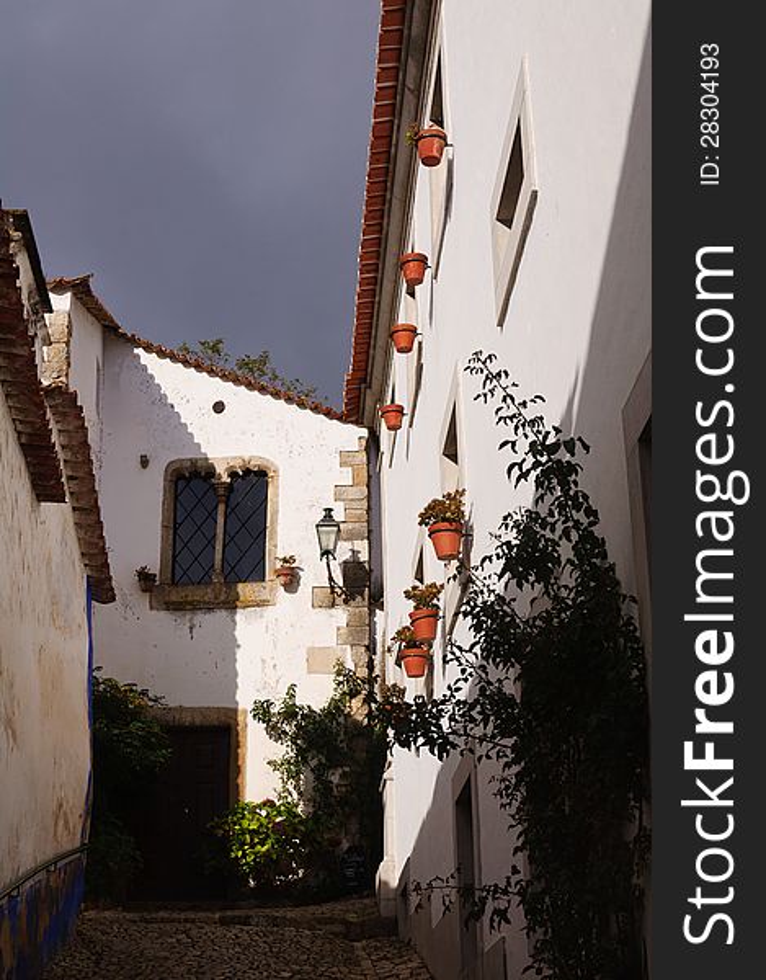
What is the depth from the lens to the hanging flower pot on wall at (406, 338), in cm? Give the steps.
Edges: (404, 322), (404, 354)
Actual size parallel to the image plane ≈ 24.8 cm
Size in pixels = 354 − 322 = 32 px
Focal length ≈ 1390 px
Distance = focal length × actual size ÷ size in pixels = 1390 × 24.8 ÷ 32 = 1077.2 cm
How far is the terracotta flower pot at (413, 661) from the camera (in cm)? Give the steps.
Edges: (414, 646), (414, 679)
Actual size parallel to the image plane ≈ 22.9 cm
Size in pixels = 679 − 646 = 33 px
Distance = focal length × actual size ÷ size in pixels = 1390 × 22.9 ÷ 33 = 964.6 cm
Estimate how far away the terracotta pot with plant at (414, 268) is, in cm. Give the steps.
Edges: (414, 252), (414, 288)
Actual size parallel to the image plane ≈ 26.6 cm
Size in pixels = 288 − 252 = 36 px
Distance = focal length × actual size ÷ size in pixels = 1390 × 26.6 ÷ 36 = 1027.1 cm
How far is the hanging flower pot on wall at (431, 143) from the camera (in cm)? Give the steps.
Edges: (432, 124), (432, 167)
Actual size parallel to the image plane ≈ 26.3 cm
Size in pixels = 167 − 124 = 43 px
Distance = focal length × actual size ÷ size in pixels = 1390 × 26.3 ÷ 43 = 850.2 cm
